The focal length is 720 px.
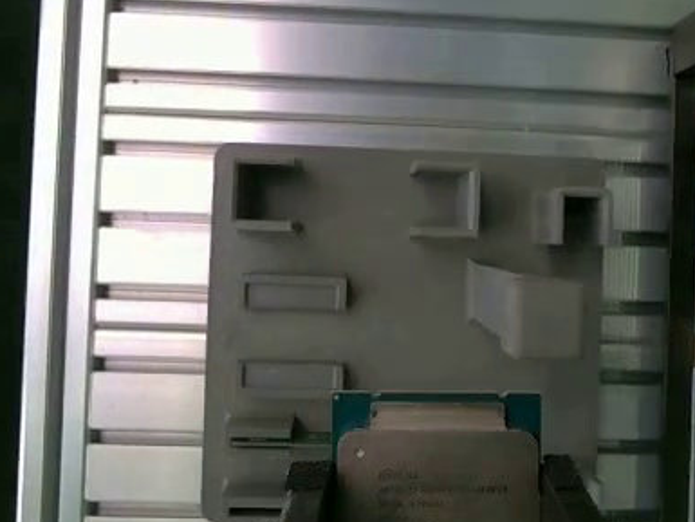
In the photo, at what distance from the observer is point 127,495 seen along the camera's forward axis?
1.351 feet

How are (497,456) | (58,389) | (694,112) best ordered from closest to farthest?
(497,456) < (694,112) < (58,389)

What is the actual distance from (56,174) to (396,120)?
19.0 cm

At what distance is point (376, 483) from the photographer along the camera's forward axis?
15.3 cm

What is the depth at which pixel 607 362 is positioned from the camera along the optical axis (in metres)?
0.406

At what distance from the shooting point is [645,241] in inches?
15.89

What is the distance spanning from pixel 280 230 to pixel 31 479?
7.92 inches

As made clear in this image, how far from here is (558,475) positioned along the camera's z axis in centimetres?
14.7

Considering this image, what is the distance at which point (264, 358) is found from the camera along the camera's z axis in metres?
0.398

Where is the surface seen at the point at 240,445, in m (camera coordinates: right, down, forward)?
(-0.055, 0.096, 0.388)

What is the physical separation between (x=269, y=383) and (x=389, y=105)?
0.544 ft

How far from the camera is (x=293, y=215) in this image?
0.396 m

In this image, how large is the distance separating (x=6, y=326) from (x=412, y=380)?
1.054 meters

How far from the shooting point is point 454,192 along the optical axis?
39.5cm

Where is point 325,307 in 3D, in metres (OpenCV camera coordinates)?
(-0.011, 0.025, 0.390)

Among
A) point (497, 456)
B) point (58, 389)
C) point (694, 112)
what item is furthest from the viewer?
point (58, 389)

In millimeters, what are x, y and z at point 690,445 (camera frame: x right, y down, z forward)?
(189, 102, 391)

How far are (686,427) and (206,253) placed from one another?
28.2 centimetres

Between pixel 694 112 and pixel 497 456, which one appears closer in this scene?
pixel 497 456

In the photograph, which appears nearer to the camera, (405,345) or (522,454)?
(522,454)

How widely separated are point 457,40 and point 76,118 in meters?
0.218

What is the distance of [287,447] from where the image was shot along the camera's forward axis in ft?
1.258

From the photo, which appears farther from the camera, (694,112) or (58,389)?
(58,389)
